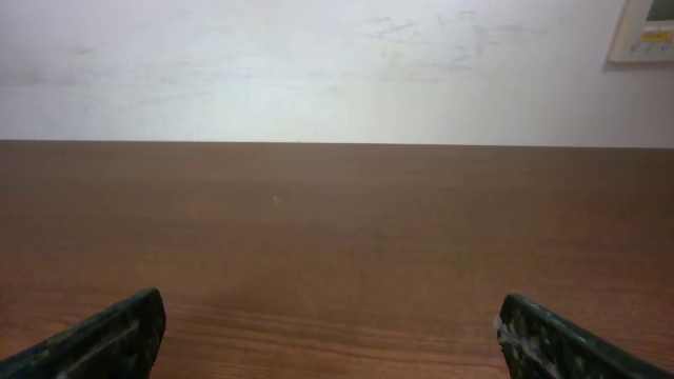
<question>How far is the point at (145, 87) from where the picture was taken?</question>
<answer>roughly 62.4 cm</answer>
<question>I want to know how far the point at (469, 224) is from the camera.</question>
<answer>roughly 40.6 cm</answer>
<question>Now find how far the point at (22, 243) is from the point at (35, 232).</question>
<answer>roughly 2.4 cm</answer>
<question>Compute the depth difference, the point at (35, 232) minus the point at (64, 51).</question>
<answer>roughly -18.2 cm</answer>
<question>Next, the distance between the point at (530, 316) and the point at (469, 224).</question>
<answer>roughly 34.3 cm</answer>
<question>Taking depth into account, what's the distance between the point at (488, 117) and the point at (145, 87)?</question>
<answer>roughly 61.2 cm</answer>
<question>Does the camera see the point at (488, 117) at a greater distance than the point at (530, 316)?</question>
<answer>yes</answer>
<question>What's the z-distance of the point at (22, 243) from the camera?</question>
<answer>roughly 40.4 cm</answer>
